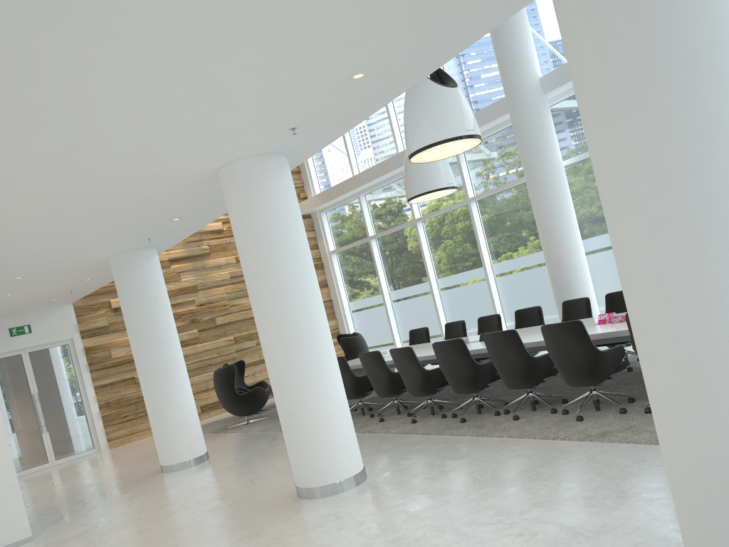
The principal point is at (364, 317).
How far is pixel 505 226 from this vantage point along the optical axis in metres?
12.3

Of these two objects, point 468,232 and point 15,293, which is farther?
point 468,232

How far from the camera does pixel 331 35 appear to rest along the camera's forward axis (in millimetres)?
3598

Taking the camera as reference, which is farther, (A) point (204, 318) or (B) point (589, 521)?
(A) point (204, 318)

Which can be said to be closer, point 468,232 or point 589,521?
point 589,521

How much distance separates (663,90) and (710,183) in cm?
40

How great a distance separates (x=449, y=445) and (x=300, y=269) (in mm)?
2350

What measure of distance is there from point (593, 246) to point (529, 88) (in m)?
2.88

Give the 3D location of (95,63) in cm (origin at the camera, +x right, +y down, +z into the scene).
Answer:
(-139, -131, 325)

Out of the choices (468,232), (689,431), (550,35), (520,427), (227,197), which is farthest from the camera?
(468,232)

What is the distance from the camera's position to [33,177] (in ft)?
15.6

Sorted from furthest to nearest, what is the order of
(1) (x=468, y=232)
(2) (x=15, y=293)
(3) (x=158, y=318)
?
(1) (x=468, y=232) > (2) (x=15, y=293) > (3) (x=158, y=318)

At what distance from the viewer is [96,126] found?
161 inches

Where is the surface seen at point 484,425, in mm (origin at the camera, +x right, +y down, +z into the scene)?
(1296, 1169, 6819)

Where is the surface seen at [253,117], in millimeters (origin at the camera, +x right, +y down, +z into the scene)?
(-816, -1465, 4623)

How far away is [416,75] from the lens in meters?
4.59

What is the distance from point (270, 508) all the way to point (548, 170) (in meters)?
7.41

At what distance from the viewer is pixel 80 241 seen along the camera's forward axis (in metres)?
7.34

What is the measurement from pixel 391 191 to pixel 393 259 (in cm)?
159

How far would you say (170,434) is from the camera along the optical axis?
8649 mm

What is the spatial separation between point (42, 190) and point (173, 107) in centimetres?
175

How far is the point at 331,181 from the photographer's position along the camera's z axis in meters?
16.0

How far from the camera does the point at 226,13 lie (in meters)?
3.08
